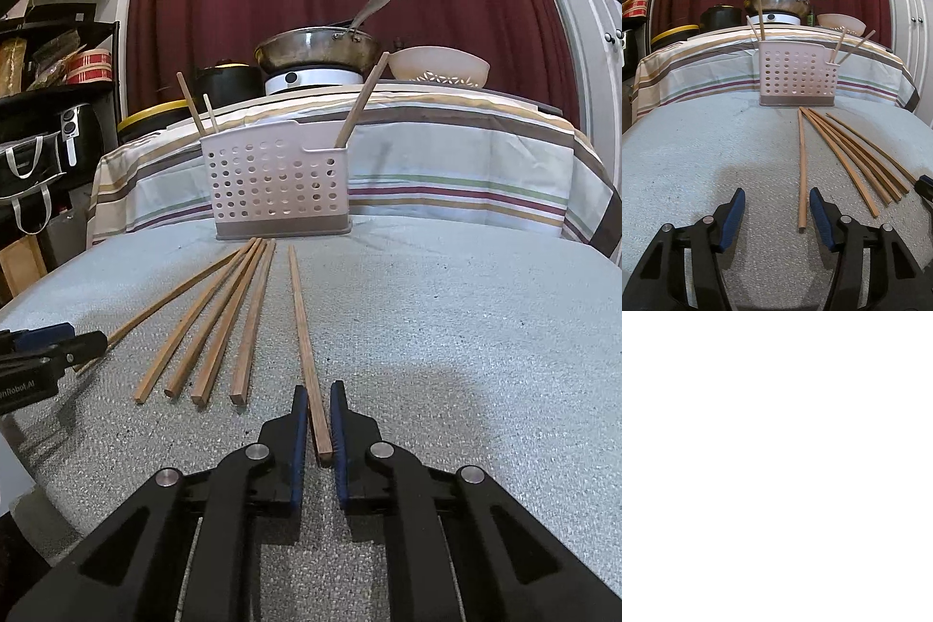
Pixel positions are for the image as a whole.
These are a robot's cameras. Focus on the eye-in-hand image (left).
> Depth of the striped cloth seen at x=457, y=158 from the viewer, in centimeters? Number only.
41.1
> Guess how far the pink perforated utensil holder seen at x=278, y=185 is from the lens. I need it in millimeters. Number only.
333
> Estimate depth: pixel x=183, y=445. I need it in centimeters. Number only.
11.4
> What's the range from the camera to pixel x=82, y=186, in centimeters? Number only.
80.7
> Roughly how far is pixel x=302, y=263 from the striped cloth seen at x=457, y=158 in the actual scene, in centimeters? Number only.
36.7
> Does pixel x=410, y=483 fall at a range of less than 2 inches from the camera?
No
